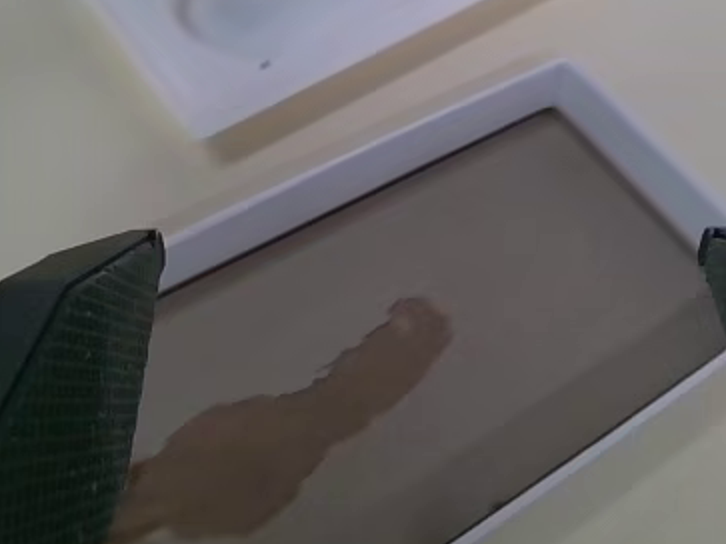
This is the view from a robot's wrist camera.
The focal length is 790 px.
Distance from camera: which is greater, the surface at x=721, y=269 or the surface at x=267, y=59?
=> the surface at x=267, y=59
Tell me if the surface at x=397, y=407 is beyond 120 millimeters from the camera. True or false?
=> true
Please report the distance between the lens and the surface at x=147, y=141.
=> 244 millimeters
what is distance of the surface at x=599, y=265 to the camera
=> 223 millimeters
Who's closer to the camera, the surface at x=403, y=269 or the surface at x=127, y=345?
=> the surface at x=127, y=345
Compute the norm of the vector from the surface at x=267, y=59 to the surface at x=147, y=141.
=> 50 millimeters
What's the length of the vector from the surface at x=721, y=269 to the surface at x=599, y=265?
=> 124 millimeters
